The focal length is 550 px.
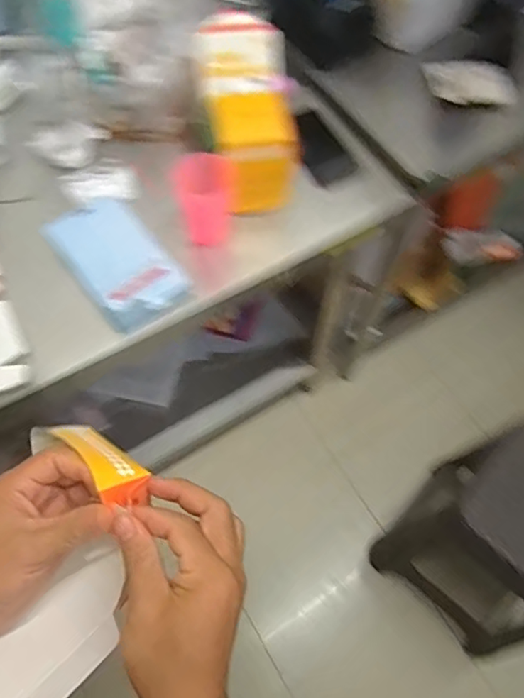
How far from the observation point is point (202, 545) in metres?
0.342

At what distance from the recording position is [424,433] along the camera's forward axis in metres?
1.491

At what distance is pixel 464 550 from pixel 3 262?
3.790 feet

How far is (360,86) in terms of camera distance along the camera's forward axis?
948 millimetres

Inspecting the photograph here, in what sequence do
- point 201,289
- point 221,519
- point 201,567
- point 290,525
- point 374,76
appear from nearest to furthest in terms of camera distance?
1. point 201,567
2. point 221,519
3. point 201,289
4. point 374,76
5. point 290,525

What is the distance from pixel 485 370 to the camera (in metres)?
1.655

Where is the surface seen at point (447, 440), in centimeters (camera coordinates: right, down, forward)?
(49.6, 24.5, 146.7)

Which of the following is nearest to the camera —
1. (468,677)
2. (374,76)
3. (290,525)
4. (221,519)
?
(221,519)

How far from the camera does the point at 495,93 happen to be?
3.021ft

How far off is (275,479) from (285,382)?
31.7cm

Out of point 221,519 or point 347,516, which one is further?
point 347,516

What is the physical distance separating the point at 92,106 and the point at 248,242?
330mm

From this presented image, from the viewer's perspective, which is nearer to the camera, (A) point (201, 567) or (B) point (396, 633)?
(A) point (201, 567)

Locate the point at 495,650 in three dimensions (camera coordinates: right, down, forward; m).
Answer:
(0.530, 0.687, 1.232)

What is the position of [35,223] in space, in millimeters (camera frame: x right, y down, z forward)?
(-341, -188, 824)

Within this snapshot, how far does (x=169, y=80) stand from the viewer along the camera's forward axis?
0.831 m

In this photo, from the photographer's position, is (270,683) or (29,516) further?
(270,683)

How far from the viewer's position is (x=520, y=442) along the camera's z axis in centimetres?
95.0

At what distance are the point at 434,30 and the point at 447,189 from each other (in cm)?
53.2

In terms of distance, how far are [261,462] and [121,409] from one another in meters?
0.432

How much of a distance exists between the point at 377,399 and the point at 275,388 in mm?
355

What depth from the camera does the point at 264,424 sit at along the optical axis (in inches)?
61.58

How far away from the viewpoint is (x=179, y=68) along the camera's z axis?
82.0 centimetres
